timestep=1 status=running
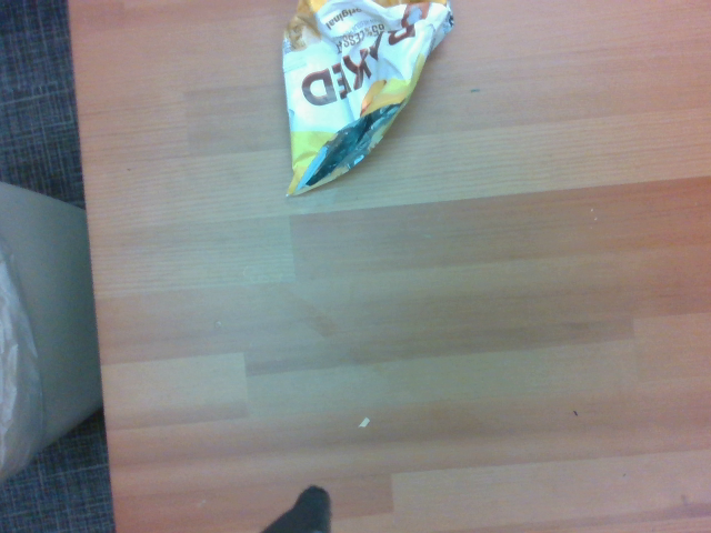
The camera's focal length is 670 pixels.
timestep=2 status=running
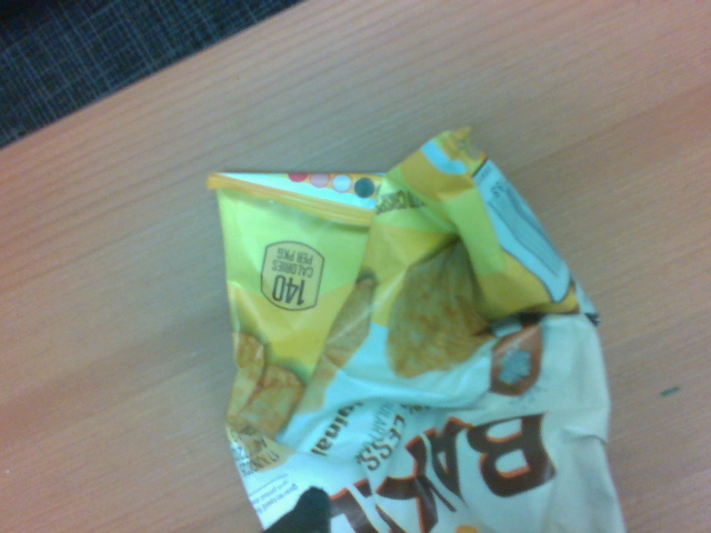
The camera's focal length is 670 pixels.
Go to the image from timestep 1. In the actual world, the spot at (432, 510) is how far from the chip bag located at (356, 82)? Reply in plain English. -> About 11.0 in apart.
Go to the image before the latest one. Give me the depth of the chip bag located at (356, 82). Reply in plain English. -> The depth is 16.3 in.
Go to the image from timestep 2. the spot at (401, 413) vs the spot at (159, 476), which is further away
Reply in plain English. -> That's the spot at (159, 476).
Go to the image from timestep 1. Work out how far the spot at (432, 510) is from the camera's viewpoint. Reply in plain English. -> Roughly 17.5 in.
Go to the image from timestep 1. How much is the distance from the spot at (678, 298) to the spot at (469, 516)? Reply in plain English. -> Straight line: 7.7 in.
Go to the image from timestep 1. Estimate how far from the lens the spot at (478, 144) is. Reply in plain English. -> About 17.2 in from the camera.
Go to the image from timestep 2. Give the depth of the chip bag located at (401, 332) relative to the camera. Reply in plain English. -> Close to 5.8 in.
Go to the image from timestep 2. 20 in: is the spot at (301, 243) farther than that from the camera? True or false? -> False
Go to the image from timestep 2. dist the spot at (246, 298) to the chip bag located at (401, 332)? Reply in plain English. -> I get 1.7 in.
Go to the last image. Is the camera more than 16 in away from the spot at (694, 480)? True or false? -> False
